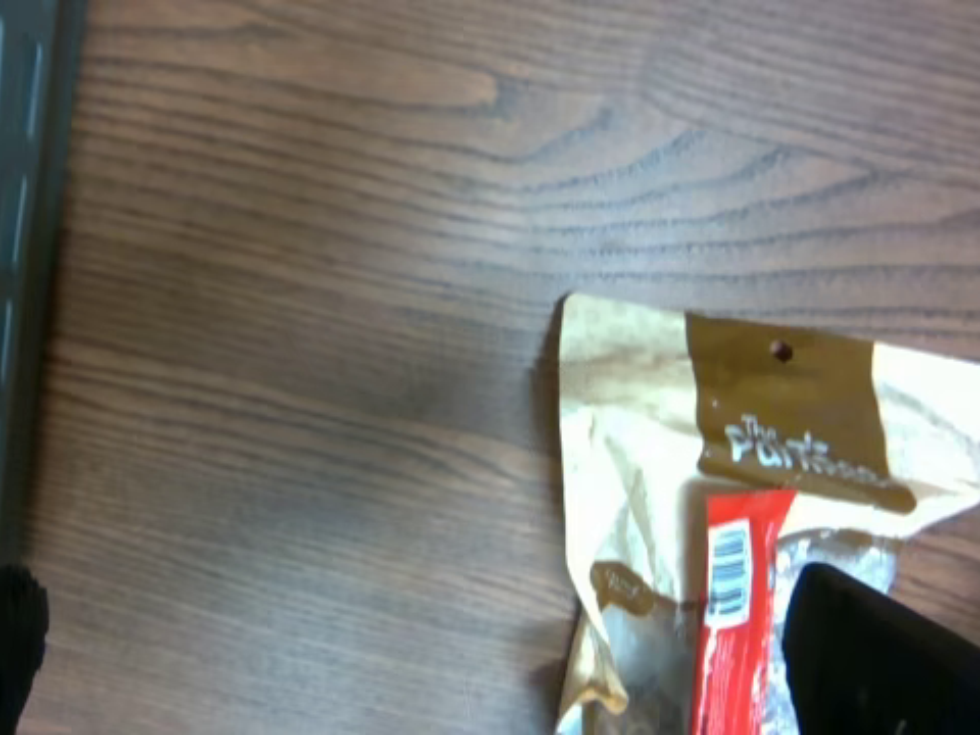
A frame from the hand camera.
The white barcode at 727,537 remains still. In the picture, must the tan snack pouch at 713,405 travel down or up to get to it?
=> down
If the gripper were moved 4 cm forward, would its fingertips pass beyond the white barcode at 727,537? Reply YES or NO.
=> NO
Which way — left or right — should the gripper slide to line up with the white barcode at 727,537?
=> right
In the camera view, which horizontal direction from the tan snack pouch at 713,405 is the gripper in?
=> left
